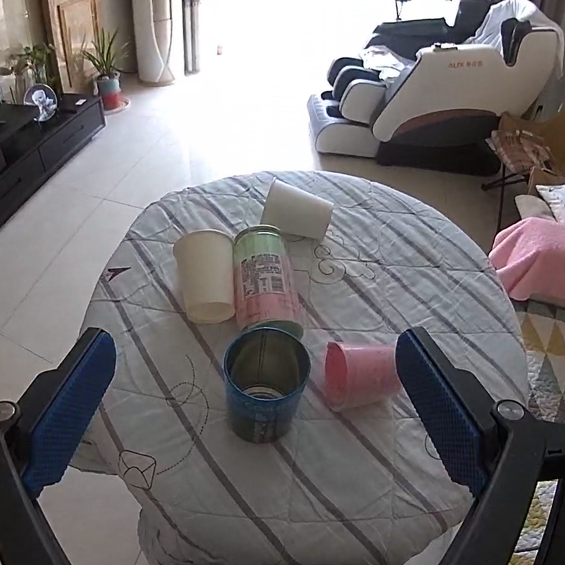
Give an estimate of the distance between the pink cup seen at (x=359, y=373) and the white cup seen at (x=204, y=255).
(A) 0.369 m
(B) 0.205 m
(C) 0.113 m
B
Find the true width of the white cup seen at (x=204, y=255).
(A) 0.018 m
(B) 0.060 m
(C) 0.109 m
(D) 0.033 m
B
real length of the white cup seen at (x=204, y=255)?
(A) 0.057 m
(B) 0.103 m
B
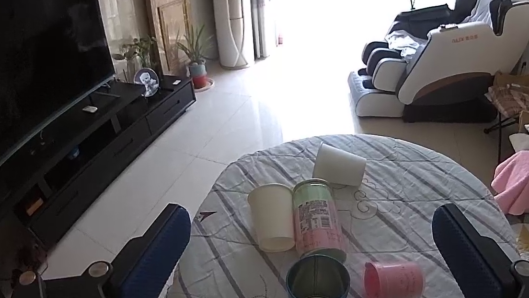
Give an estimate of the distance between the white cup seen at (x=335, y=165) and the blue tin seen at (x=316, y=280).
(A) 0.216 m
(B) 0.405 m
A
